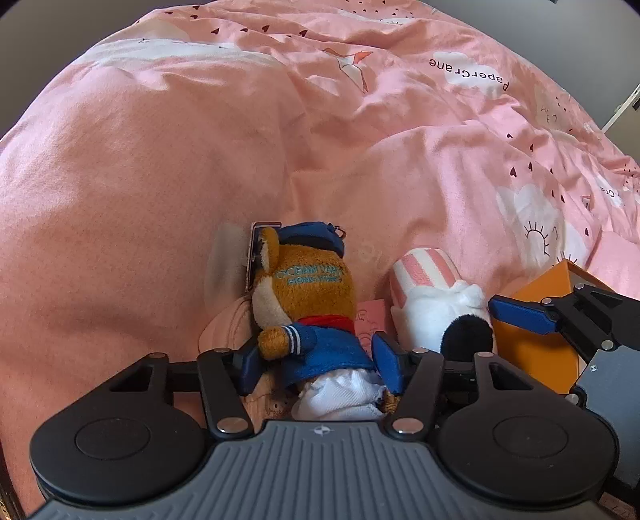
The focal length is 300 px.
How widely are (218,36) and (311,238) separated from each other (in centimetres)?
28.8

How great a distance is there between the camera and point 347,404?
11.2 centimetres

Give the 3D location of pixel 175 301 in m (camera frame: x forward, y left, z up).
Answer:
(0.125, 0.067, -0.019)

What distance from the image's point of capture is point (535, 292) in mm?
198

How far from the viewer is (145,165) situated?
11.5cm

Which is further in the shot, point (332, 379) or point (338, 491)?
point (332, 379)

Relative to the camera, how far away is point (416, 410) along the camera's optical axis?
6.2 centimetres

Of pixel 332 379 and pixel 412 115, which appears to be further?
pixel 412 115

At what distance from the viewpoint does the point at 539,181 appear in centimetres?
32.5

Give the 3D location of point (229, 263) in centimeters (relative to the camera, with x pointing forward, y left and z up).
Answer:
(16.3, 5.2, -0.2)

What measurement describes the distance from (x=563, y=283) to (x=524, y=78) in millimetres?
571

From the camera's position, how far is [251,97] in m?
0.18

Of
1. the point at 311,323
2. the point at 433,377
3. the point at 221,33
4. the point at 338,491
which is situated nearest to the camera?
the point at 338,491

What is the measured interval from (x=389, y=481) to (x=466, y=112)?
1.685ft

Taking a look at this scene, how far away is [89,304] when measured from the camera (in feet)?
0.29

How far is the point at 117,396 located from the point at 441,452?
79 millimetres

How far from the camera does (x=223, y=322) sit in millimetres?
157

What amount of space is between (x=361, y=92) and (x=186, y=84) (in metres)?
0.23

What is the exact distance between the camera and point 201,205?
0.463 feet

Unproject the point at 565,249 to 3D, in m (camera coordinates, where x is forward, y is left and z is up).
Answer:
(0.317, -0.356, 0.015)

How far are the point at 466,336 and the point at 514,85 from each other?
569 millimetres

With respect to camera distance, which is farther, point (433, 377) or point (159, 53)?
point (159, 53)

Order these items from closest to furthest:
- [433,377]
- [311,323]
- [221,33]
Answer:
[433,377] < [311,323] < [221,33]
